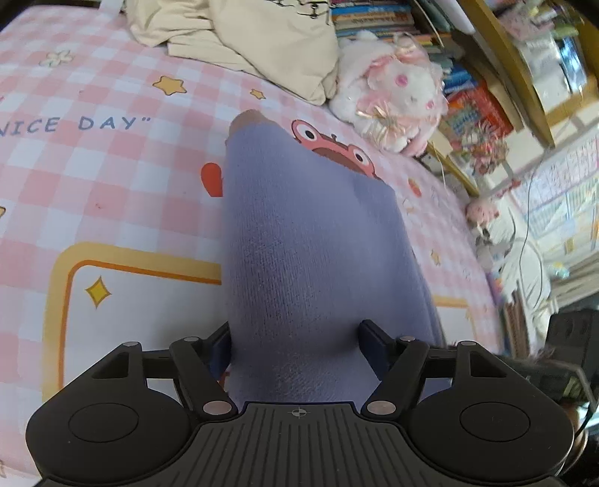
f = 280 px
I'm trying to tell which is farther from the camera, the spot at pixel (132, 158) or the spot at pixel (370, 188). The spot at pixel (370, 188)
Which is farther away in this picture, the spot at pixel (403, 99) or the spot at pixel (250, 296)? The spot at pixel (403, 99)
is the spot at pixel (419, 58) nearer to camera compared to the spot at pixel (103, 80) Nope
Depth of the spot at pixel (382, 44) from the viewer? Approximately 31.0 centimetres
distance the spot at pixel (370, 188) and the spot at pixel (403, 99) Approximately 22.9 centimetres
